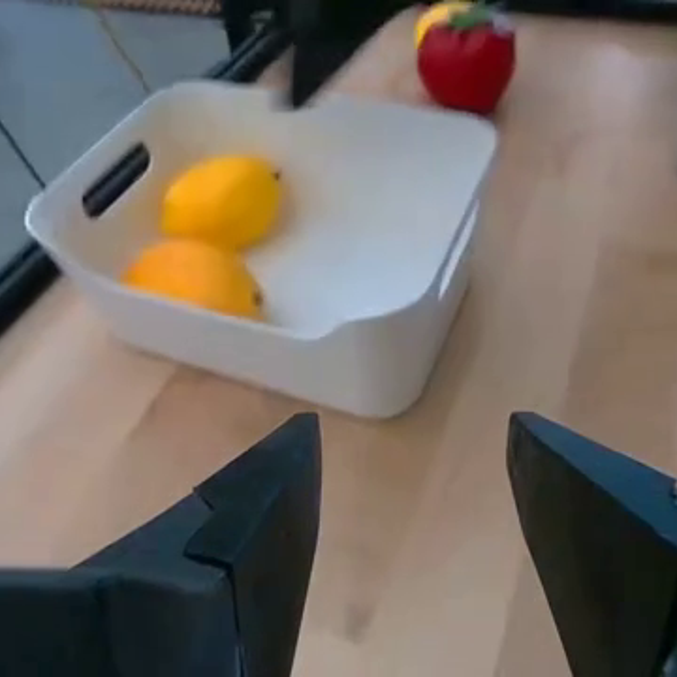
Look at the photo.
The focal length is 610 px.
### Compared with the white basket at (360, 269), is the red tomato at (469, 46) on the right or the left in the picture?
right

### Given the red tomato at (469, 46), is the white basket at (360, 269) down or up from it in the picture?
down

### Toward the yellow fruit at (222, 200) in the image: is the red tomato at (469, 46) moved up or down?
down

### The yellow fruit at (222, 200) stays where it is. Does the red tomato at (469, 46) need to be moved left or right to reach it?
left

